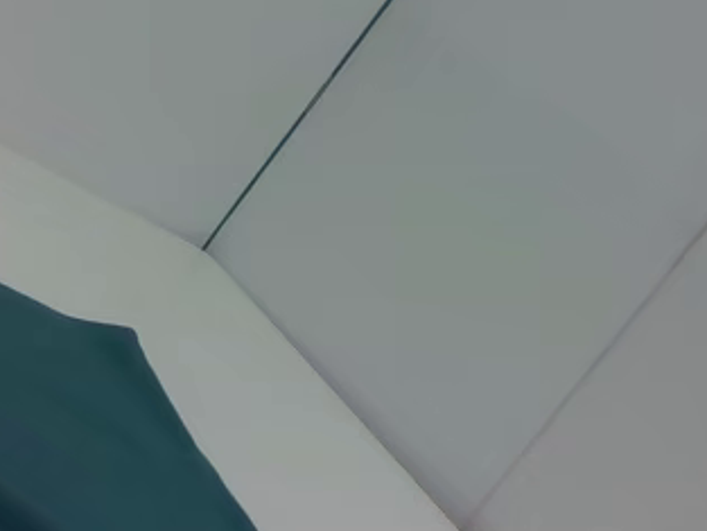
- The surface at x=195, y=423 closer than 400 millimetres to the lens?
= no
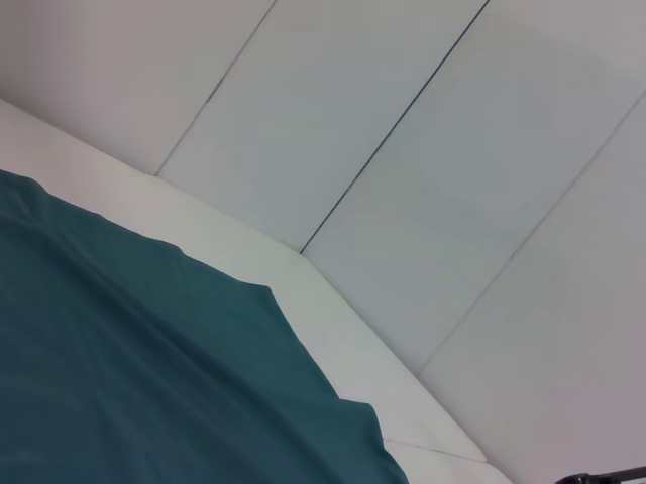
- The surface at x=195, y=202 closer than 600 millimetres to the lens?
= no
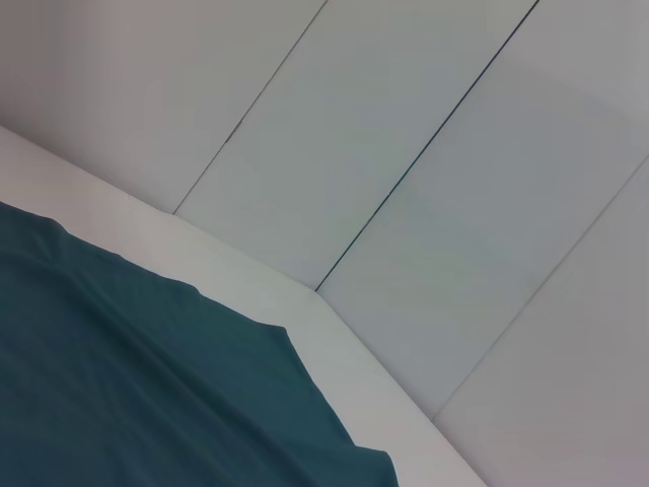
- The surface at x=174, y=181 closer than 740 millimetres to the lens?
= no
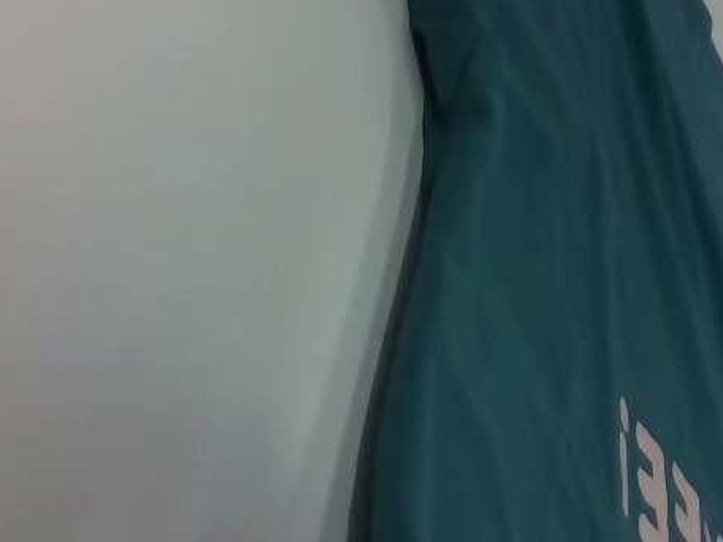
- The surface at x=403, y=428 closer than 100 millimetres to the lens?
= no
